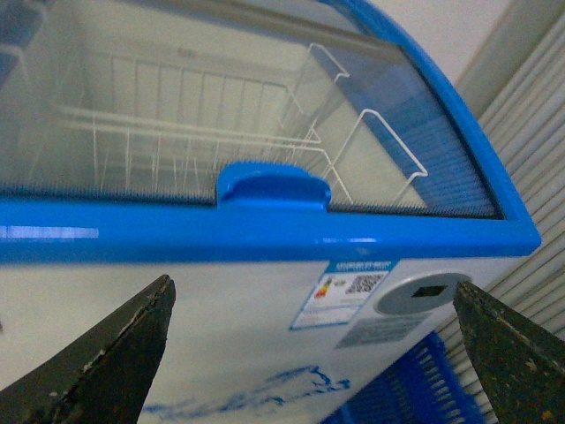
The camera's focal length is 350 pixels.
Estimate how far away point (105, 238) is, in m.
0.182
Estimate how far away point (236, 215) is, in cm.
21.8
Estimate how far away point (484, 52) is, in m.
0.915
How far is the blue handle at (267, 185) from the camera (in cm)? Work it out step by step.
True size ≈ 7.9 cm
Opposite edges: (216, 183), (330, 189)
Size in pixels = sqrt((330 - 216)^2 + (189 - 183)^2) = 114 px
Depth = focal length * true size / size in pixels = 350 * 7.9 / 114 = 24.3 cm
